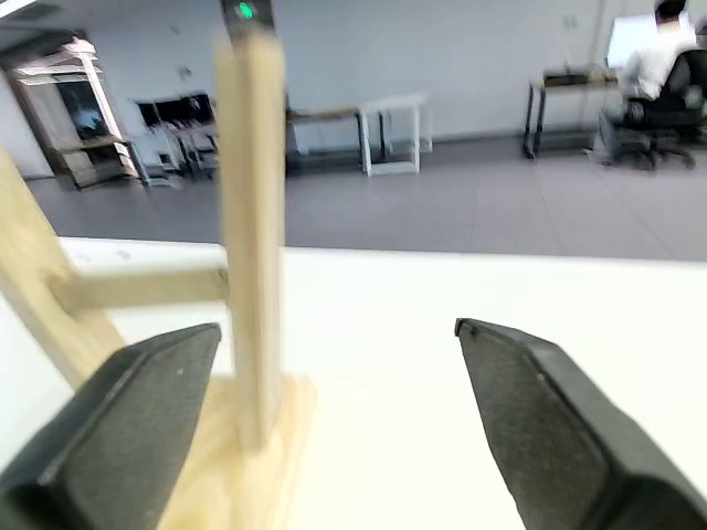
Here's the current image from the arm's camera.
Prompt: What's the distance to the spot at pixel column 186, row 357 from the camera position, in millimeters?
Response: 81

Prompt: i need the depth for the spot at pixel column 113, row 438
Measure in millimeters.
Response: 57

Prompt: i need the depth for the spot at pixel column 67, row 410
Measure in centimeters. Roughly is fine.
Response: 6

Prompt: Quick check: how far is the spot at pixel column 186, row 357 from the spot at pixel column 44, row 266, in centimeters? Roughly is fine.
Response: 16

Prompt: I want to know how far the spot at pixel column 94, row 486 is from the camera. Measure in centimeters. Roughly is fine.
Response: 5

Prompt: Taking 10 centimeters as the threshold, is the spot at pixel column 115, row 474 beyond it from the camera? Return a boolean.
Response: False

